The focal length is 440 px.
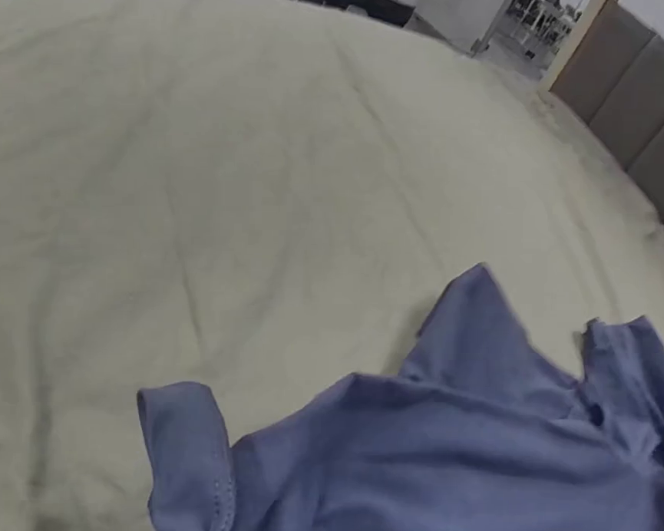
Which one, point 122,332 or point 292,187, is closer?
point 122,332

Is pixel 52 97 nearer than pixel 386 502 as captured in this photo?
No

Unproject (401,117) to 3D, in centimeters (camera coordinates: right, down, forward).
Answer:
(8.8, -17.7, 51.1)

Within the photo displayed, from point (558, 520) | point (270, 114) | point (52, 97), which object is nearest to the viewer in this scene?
point (558, 520)

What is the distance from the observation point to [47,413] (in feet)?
0.53

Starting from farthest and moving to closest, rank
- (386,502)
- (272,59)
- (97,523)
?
(272,59), (386,502), (97,523)

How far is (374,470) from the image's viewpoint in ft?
0.59

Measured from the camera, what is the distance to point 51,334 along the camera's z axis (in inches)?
7.29

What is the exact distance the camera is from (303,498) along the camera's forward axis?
159 millimetres

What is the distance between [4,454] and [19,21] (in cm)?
51.6

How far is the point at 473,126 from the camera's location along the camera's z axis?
0.60 meters

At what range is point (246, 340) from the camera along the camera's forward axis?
0.23 m

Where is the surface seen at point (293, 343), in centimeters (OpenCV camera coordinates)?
(-2.1, 4.4, 24.5)

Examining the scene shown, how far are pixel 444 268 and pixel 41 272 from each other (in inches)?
11.37

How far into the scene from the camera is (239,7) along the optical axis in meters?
0.60

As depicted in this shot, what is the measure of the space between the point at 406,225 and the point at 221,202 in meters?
0.15

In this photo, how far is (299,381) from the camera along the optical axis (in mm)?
230

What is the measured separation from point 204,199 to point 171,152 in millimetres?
56

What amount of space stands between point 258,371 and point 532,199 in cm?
45.0

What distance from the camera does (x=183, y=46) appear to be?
44.0 centimetres

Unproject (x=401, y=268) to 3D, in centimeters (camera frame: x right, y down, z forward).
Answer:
(5.2, 0.2, 32.7)

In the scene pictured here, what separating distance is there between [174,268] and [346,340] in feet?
0.36
